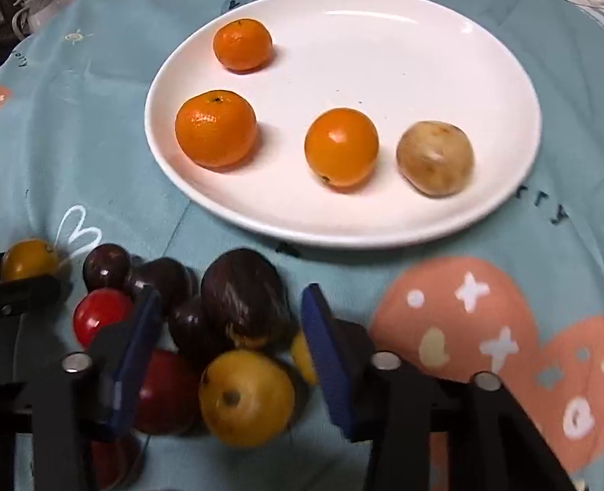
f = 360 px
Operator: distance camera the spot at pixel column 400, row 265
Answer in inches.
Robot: 6.7 in
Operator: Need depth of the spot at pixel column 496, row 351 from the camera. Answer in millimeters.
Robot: 141 mm
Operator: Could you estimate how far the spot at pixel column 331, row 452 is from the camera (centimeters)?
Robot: 13.2 cm
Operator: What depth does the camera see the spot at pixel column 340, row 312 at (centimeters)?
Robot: 16.2 cm
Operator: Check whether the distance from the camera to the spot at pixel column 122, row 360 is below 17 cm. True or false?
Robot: True
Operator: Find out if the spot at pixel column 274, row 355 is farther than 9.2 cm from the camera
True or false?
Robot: True
